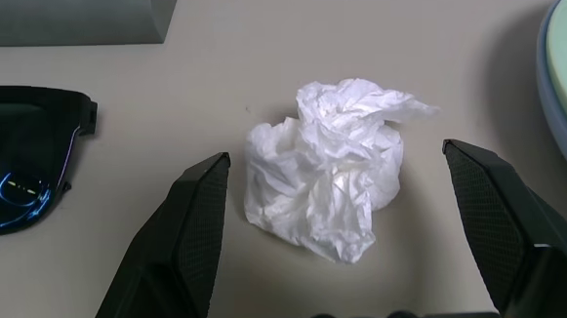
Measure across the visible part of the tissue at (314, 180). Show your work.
True size ≈ 6.2 cm
Endpoints: (286, 240), (363, 79)
Size in the image = √((363 − 286)² + (240 − 79)²) = 178 px
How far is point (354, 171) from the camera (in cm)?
12.6
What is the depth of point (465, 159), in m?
0.111
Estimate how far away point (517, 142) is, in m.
0.153
